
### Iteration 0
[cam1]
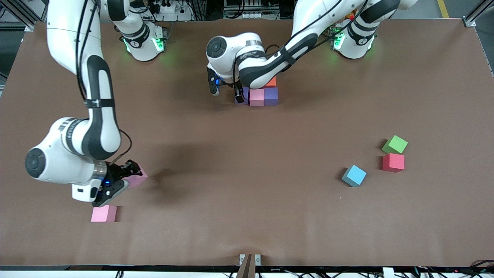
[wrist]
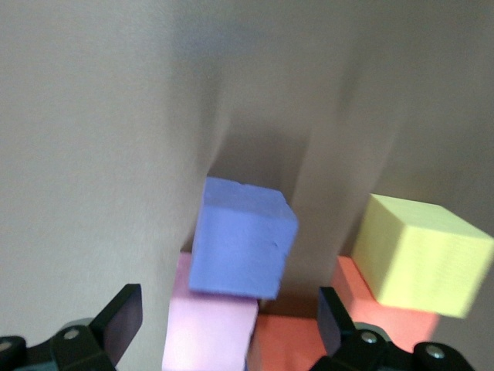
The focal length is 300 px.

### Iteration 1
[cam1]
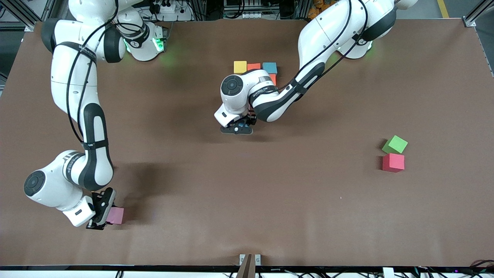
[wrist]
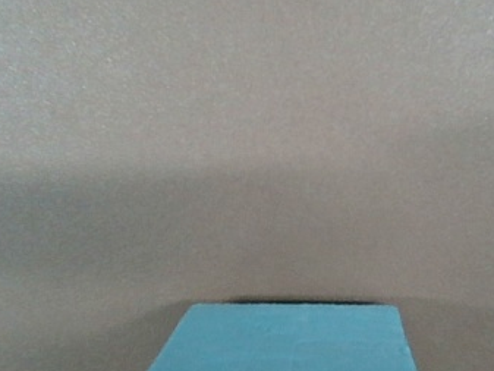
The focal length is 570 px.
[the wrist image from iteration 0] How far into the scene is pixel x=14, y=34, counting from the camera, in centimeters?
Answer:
18 cm
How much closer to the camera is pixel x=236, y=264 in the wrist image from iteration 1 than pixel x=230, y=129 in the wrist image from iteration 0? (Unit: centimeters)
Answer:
5 cm
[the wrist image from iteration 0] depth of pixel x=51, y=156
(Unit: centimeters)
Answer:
21 cm
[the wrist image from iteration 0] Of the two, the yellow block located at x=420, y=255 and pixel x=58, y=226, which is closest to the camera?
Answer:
The yellow block located at x=420, y=255
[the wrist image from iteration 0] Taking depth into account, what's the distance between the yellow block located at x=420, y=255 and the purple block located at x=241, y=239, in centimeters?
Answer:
12 cm
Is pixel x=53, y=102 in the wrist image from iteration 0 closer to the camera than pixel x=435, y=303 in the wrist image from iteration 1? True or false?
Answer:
False
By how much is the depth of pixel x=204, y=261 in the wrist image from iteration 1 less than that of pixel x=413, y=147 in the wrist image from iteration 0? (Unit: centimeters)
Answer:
6 cm
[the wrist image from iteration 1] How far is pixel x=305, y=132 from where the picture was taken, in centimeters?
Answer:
16 cm
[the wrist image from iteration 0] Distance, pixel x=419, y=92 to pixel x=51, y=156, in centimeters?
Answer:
27 cm
